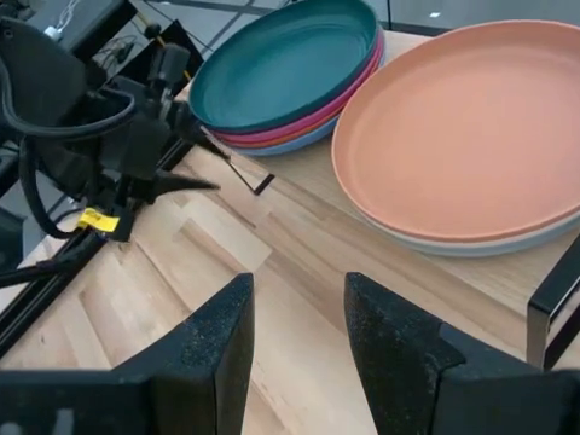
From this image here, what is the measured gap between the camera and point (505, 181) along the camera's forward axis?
25.6 centimetres

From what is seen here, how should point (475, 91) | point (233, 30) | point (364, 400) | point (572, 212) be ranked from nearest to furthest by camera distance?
point (572, 212)
point (475, 91)
point (364, 400)
point (233, 30)

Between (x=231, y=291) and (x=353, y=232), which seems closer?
(x=231, y=291)

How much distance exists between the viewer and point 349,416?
38.1cm

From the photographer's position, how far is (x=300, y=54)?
0.42m

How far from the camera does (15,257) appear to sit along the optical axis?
4.978ft

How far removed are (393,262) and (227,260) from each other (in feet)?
0.76

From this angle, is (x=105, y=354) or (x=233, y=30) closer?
(x=105, y=354)

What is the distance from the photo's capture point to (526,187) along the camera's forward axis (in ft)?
0.81

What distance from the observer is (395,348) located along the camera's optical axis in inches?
2.96

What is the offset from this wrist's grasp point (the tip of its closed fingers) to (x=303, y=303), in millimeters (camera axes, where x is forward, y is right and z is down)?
(356, 12, 83)

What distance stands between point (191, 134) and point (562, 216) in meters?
0.30

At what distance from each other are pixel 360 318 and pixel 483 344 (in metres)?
0.03

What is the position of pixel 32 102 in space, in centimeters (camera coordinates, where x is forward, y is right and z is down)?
(24.1, -16.7, -7.5)

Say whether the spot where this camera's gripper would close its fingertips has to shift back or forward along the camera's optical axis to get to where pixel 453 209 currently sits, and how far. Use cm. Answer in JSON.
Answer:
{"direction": "forward", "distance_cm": 14.9}

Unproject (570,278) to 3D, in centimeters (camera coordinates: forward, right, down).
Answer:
(20.8, 14.4, 3.1)

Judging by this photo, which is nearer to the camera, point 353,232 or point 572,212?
point 572,212

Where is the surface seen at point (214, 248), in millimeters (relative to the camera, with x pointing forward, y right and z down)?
(577, -113, 46)

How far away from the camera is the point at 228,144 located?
375 millimetres

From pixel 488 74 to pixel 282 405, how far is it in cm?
36.3

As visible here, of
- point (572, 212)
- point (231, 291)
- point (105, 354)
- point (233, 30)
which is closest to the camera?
point (231, 291)

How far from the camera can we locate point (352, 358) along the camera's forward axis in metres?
0.41

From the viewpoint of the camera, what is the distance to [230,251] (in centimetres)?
56.0

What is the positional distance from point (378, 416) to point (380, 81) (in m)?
0.30

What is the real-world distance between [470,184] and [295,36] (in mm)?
270

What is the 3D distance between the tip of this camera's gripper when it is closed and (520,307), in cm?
18.5

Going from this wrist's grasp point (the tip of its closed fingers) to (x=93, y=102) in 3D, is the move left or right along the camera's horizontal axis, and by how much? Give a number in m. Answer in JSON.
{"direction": "left", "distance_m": 0.154}
